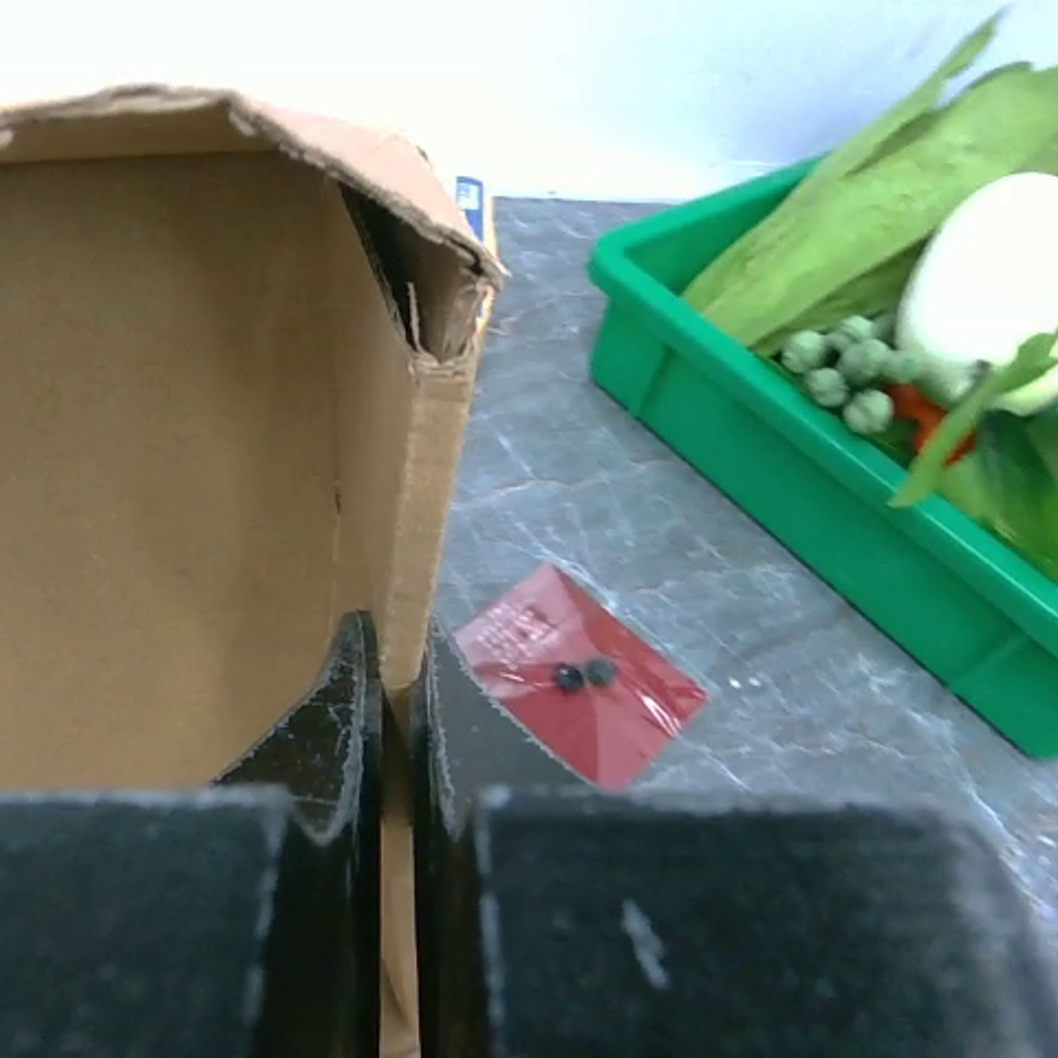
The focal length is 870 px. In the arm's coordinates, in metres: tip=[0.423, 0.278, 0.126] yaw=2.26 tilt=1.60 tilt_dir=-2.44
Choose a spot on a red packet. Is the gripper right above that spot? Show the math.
Red packet: at (552, 655)
Where the gripper would land: (352, 860)
Offset right in the image: about 0.062 m
Offset up in the image: about 0.068 m
Image right, in the arm's axes = (cos(yaw), sin(yaw)) = (cos(2.26), sin(2.26)) = (-0.636, 0.772)
Image up, in the arm's axes = (-sin(yaw), cos(yaw)) = (-0.772, -0.636)
Move = offset right * image right + offset up * image up = 0.062 * (-0.636, 0.772) + 0.068 * (-0.772, -0.636) = (-0.092, 0.005) m
New position = tip + move = (0.423, 0.278) + (-0.092, 0.005) = (0.331, 0.283) m
Length of the move = sqrt((-0.092)^2 + 0.005^2) = 0.092 m
Lined up (within 0.02 m)? 0.092 >= 0.02, so no
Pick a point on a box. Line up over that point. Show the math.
Box: at (1012, 644)
Where the gripper would land: (352, 860)
Offset right in the image: about 0.196 m
Offset up in the image: about 0.059 m
Image right, in the arm's axes = (cos(yaw), sin(yaw)) = (cos(2.26), sin(2.26)) = (-0.636, 0.772)
Image up, in the arm's axes = (-sin(yaw), cos(yaw)) = (-0.772, -0.636)
Move = offset right * image right + offset up * image up = 0.196 * (-0.636, 0.772) + 0.059 * (-0.772, -0.636) = (-0.170, 0.114) m
New position = tip + move = (0.423, 0.278) + (-0.170, 0.114) = (0.253, 0.392) m
Length of the move = sqrt((-0.170)^2 + 0.114^2) = 0.205 m
Lined up to begin with (within 0.02 m)? 0.205 >= 0.02, so no
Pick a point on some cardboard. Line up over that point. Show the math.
Cardboard: at (91, 384)
Where the gripper would land: (352, 860)
Offset right in the image: about -0.058 m
Offset up in the image: about 0.041 m
Image right, in the arm's axes = (cos(yaw), sin(yaw)) = (cos(2.26), sin(2.26)) = (-0.636, 0.772)
Image up, in the arm's axes = (-sin(yaw), cos(yaw)) = (-0.772, -0.636)
Move = offset right * image right + offset up * image up = -0.058 * (-0.636, 0.772) + 0.041 * (-0.772, -0.636) = (0.005, -0.071) m
New position = tip + move = (0.423, 0.278) + (0.005, -0.071) = (0.428, 0.207) m
Length of the move = sqrt(0.005^2 + (-0.071)^2) = 0.071 m
Lined up to begin with (within 0.02 m)? 0.071 >= 0.02, so no
